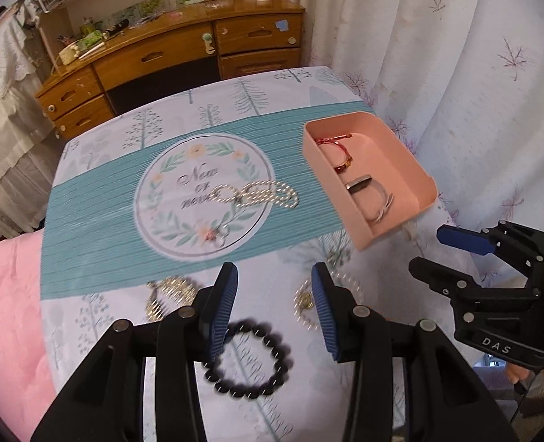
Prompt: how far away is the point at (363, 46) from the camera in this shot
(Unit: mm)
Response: 468 millimetres.

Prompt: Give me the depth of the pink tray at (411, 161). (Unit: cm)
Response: 26.7 centimetres.

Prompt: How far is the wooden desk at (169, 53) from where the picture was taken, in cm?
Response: 62.2 centimetres.

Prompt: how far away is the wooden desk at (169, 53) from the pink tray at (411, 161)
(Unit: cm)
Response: 87.0 centimetres.

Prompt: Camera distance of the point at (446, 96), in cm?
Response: 28.4 centimetres.

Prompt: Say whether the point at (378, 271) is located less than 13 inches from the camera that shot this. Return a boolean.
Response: True

